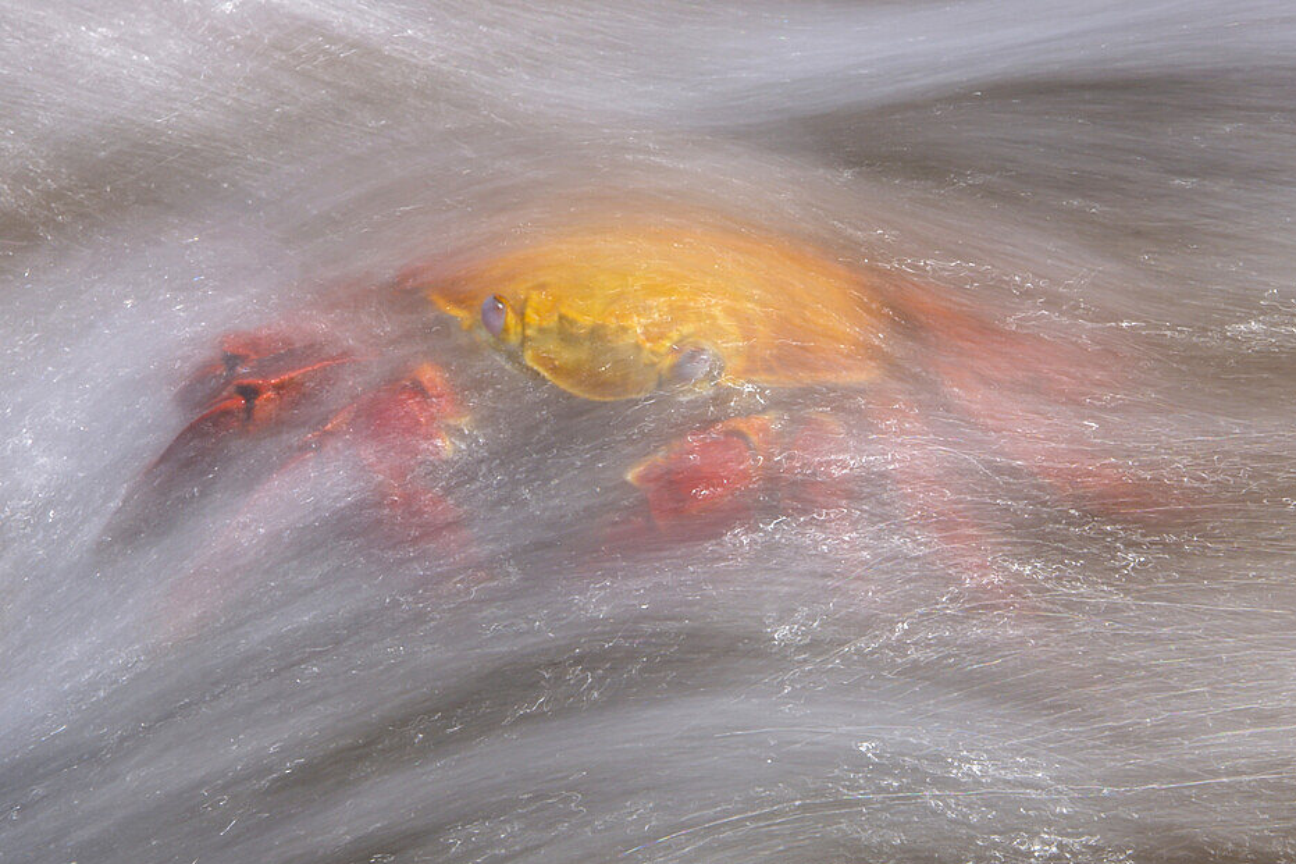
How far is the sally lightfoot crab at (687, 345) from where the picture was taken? 20.5 centimetres
